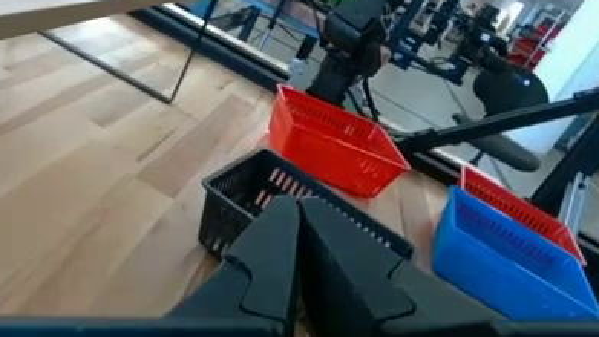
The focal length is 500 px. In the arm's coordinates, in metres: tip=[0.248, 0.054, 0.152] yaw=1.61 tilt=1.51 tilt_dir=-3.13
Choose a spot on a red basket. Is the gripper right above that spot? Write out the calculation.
Red basket: at (337, 144)
Going straight down, the gripper lands: below the picture
Offset right in the picture ~ 0.137 m
Offset up in the picture ~ 0.401 m
Picture right, in the arm's axes = (cos(yaw), sin(yaw)) = (cos(1.61), sin(1.61)) = (-0.039, 0.999)
Picture up, in the arm's axes = (-sin(yaw), cos(yaw)) = (-0.999, -0.039)
Move = offset right * picture right + offset up * picture up = 0.137 * (-0.039, 0.999) + 0.401 * (-0.999, -0.039) = (-0.406, 0.121) m
Target = tip + move = (0.248, 0.054) + (-0.406, 0.121) = (-0.158, 0.175) m
Distance to move = sqrt((-0.406)**2 + 0.121**2) = 0.424 m
Lined up (within 0.02 m)? 0.424 >= 0.02, so no
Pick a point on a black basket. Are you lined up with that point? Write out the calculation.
Black basket: at (259, 176)
Going straight down, the gripper lands: below the picture
Offset right in the picture ~ 0.053 m
Offset up in the picture ~ 0.293 m
Picture right, in the arm's axes = (cos(yaw), sin(yaw)) = (cos(1.61), sin(1.61)) = (-0.039, 0.999)
Picture up, in the arm's axes = (-sin(yaw), cos(yaw)) = (-0.999, -0.039)
Move = offset right * picture right + offset up * picture up = 0.053 * (-0.039, 0.999) + 0.293 * (-0.999, -0.039) = (-0.295, 0.042) m
Target = tip + move = (0.248, 0.054) + (-0.295, 0.042) = (-0.047, 0.096) m
Distance to move = sqrt((-0.295)**2 + 0.042**2) = 0.298 m
Lined up (within 0.02 m)? 0.298 >= 0.02, so no
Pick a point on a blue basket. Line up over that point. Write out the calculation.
Blue basket: at (497, 259)
Going straight down, the gripper lands: below the picture
Offset right in the picture ~ 0.293 m
Offset up in the picture ~ 0.289 m
Picture right, in the arm's axes = (cos(yaw), sin(yaw)) = (cos(1.61), sin(1.61)) = (-0.039, 0.999)
Picture up, in the arm's axes = (-sin(yaw), cos(yaw)) = (-0.999, -0.039)
Move = offset right * picture right + offset up * picture up = 0.293 * (-0.039, 0.999) + 0.289 * (-0.999, -0.039) = (-0.300, 0.281) m
Target = tip + move = (0.248, 0.054) + (-0.300, 0.281) = (-0.052, 0.335) m
Distance to move = sqrt((-0.300)**2 + 0.281**2) = 0.411 m
Already lined up (within 0.02 m)? 0.411 >= 0.02, so no
